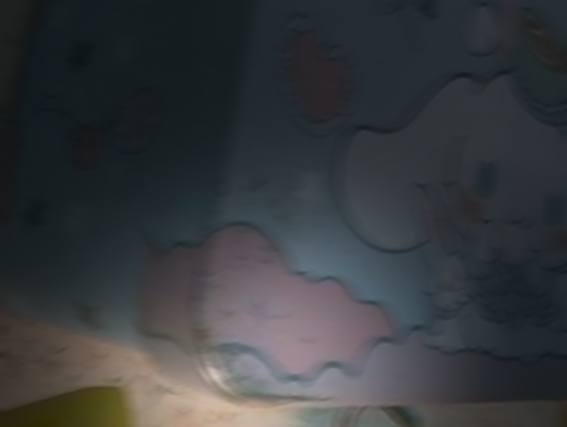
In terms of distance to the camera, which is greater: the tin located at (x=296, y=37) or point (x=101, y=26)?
Point (x=101, y=26).

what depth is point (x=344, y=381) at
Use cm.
Approx. 12.4cm.

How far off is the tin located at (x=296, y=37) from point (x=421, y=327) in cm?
Approx. 6.0cm.

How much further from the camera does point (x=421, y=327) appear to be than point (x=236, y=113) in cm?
Approx. 3.4cm.

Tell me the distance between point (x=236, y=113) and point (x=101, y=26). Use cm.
Approx. 4.5cm.

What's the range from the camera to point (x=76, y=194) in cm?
Approx. 13.0cm.

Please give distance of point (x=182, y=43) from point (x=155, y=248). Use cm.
Approx. 3.2cm.

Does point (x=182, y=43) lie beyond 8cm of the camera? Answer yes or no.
Yes.

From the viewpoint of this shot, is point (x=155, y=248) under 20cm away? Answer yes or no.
Yes.

